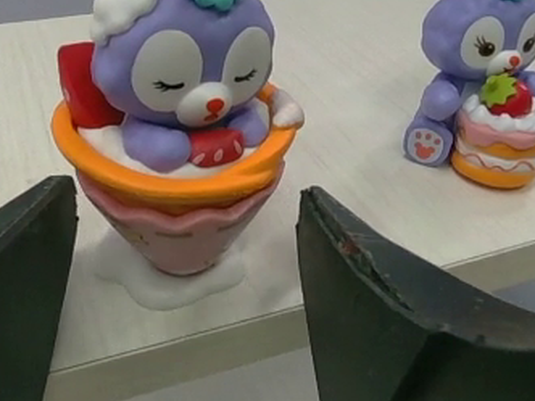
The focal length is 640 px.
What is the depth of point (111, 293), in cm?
14.8
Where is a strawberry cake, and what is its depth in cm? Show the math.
Position in the image: (503, 126)
Edge pixels: (480, 182), (524, 86)
Size in pixels = √((524 - 480)² + (182 - 86)²) = 106 px
Actual size ≈ 3.0 cm
Depth = focal length · actual size / size in pixels = 640 · 3.0 / 106 = 18.1 cm
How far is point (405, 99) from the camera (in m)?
0.231
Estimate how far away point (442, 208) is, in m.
0.178
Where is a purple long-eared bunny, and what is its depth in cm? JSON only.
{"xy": [485, 24], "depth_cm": 17.4}
